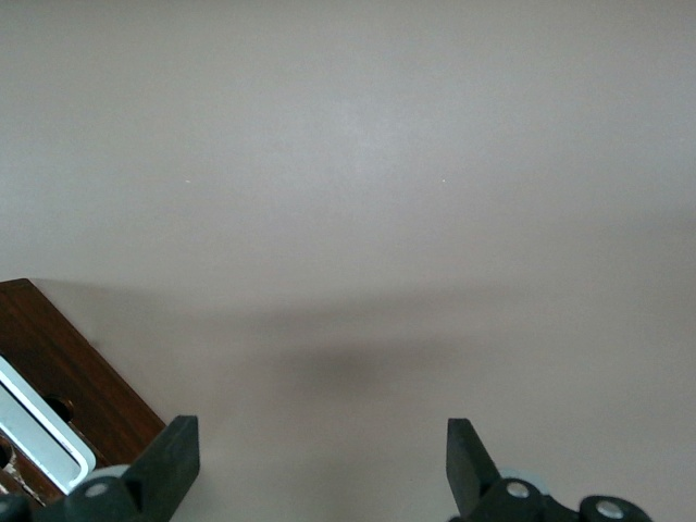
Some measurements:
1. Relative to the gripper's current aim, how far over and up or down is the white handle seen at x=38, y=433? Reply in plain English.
Move the gripper 308 mm left and 162 mm down.
